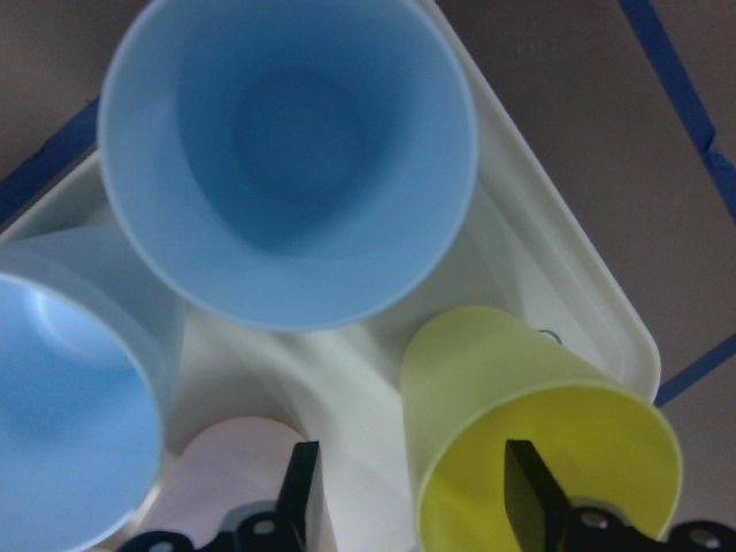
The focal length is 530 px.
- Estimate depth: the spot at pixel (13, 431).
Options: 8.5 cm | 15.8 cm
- 15.8 cm
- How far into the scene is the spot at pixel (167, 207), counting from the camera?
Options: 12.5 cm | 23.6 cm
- 12.5 cm
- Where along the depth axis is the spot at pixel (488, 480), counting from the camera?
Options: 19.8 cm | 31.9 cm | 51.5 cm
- 19.8 cm
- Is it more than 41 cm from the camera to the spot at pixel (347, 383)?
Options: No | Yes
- No
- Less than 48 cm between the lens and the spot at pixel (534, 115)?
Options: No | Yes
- Yes
